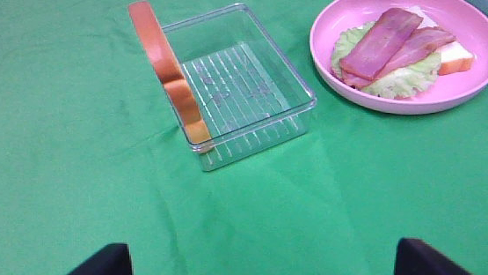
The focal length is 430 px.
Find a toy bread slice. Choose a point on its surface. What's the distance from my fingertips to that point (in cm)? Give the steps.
Where the fingertips would meet: at (261, 271), depth ≈ 12.1 cm
Toy bread slice: at (162, 57), depth ≈ 36.3 cm
Ahead = object depth - fingertip depth = 36.3 - 12.1 = 24.2 cm
Right of the fingertips ≈ -8.3 cm
Down from the fingertips ≈ -11.4 cm
Total distance = sqrt(ahead^2 + right^2 + down^2) = sqrt(24.2^2 + (-8.3)^2 + (-11.4)^2) = 28.0 cm
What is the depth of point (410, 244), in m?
0.112
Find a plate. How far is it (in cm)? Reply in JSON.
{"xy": [361, 6], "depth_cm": 56.0}
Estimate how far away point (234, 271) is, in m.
0.372
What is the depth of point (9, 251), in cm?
39.9
